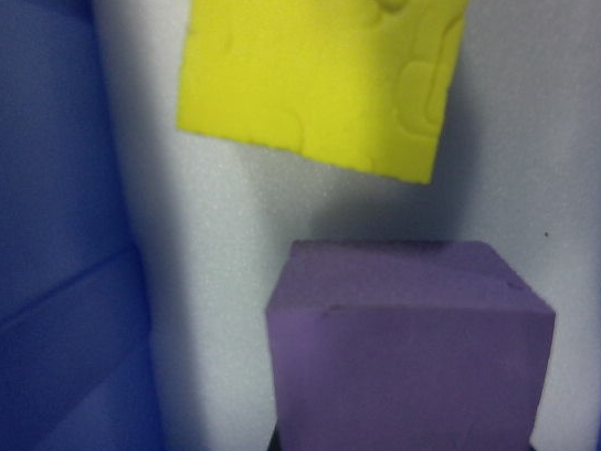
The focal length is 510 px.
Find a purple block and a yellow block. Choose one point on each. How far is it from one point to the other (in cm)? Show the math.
Purple block: pixel (410, 375), depth ≈ 10.4 cm
Yellow block: pixel (322, 71), depth ≈ 11.6 cm
Difference in the image plane ≈ 6.9 cm
Depth difference = 11.6 - 10.4 = 1.2 cm
Straight-line distance = √(difference in the image plane² + depth difference²) = √(6.9² + 1.2²) = 7.0 cm
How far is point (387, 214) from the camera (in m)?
0.187
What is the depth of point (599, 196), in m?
0.185
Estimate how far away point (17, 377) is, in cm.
12.0
